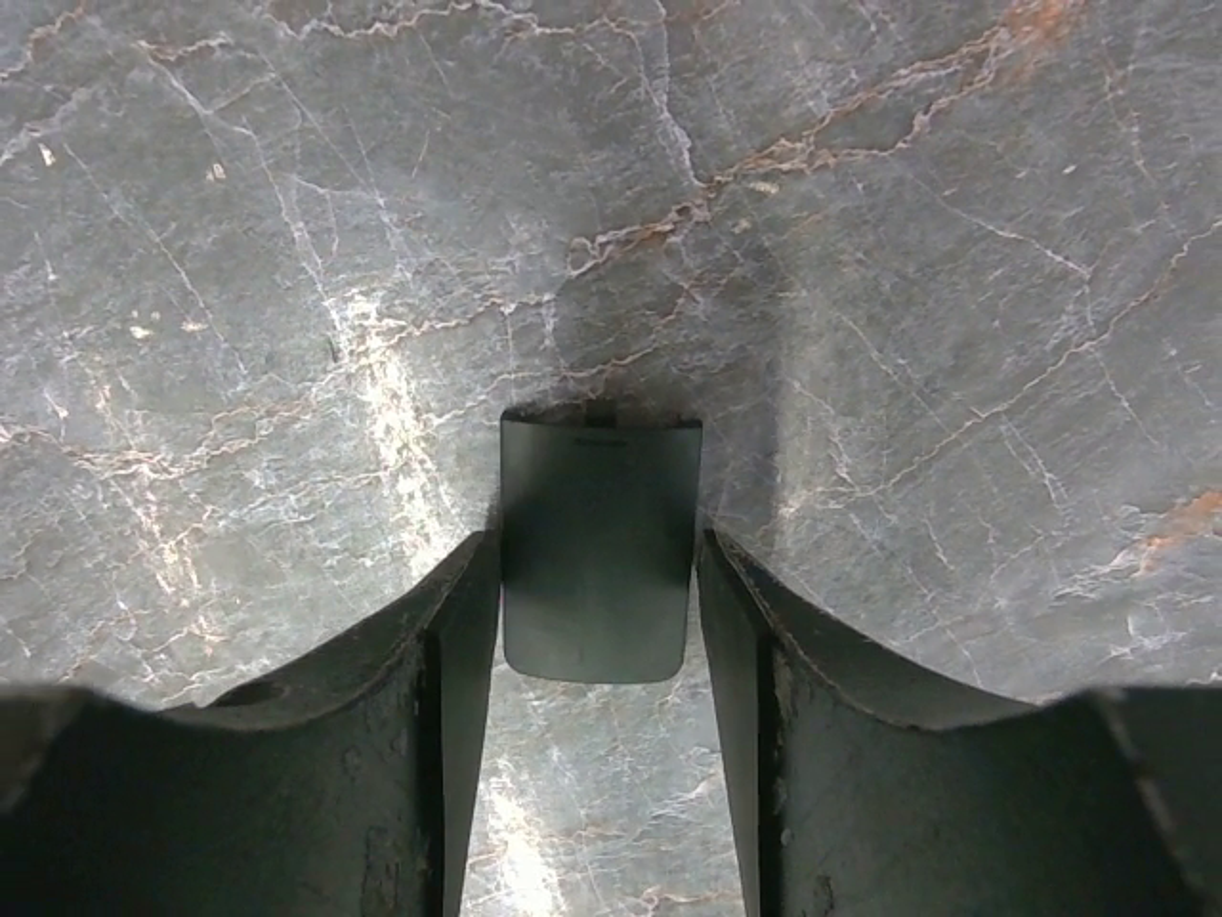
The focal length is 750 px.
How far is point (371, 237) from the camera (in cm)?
13.5
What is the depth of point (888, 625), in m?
0.157
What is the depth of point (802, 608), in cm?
10.4
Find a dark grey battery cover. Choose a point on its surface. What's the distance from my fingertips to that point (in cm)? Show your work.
Where the fingertips would meet: pixel (596, 551), depth ≈ 14.9 cm
Dark grey battery cover: pixel (596, 497), depth ≈ 14.0 cm
Forward = object depth − fingertip depth = 14.0 − 14.9 = -0.9 cm
Right of the fingertips ≈ 0.0 cm
Down from the fingertips ≈ -1.1 cm
Straight-line distance = √(forward² + right² + down²) = √((-0.9)² + 0.0² + (-1.1)²) = 1.4 cm
